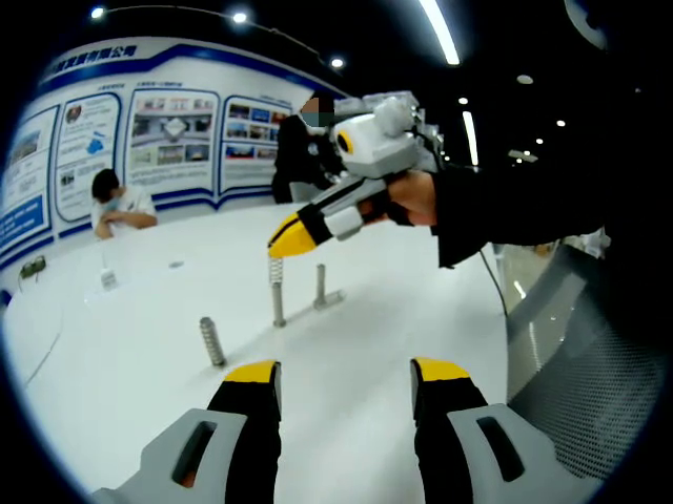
**Question:** In this picture, how far from the camera is the pin at (279,307)? Round it.
**Answer:** 25 cm

**Question:** Is the camera closer to the spot at (196,91) than to the spot at (527,310)? (Y/N)
**Answer:** N

**Question:** How far is the spot at (239,175) from me, looking through this camera? Round it.
**Answer:** 212 cm

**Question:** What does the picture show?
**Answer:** A fisheye view past two yellow-tipped gripper fingers shows a white table with small metal posts, another yellow-tipped gripper device held above one of them, and people and display boards in the background.

**Question:** I want to know how far the spot at (250,265) is from the camera. Round it.
**Answer:** 43 cm

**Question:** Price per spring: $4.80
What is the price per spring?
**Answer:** The price per spring is $4.80.

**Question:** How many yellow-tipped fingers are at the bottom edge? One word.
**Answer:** Two

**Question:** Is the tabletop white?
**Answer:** Yes, it's white.

